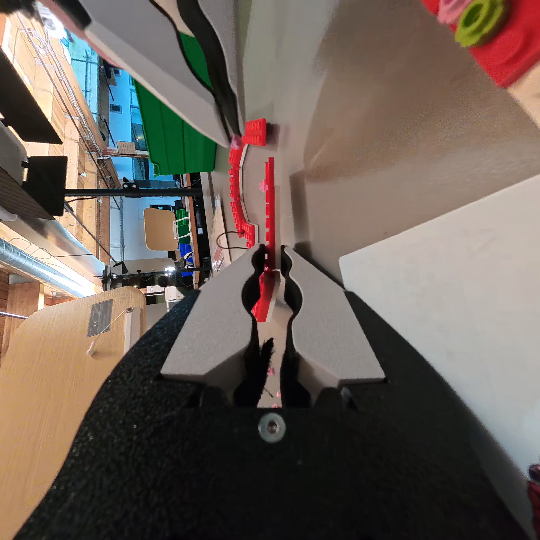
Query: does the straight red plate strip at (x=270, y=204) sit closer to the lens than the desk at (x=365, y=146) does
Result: no
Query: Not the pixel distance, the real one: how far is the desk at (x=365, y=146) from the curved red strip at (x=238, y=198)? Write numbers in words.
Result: eighteen centimetres
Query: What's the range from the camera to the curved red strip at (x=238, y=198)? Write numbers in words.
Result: twenty-five centimetres
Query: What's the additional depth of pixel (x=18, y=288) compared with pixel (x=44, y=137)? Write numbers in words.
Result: three hundred eight centimetres
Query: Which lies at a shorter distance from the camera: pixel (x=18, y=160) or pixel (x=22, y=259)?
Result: pixel (x=18, y=160)
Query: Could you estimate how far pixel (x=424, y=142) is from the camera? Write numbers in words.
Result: seven centimetres
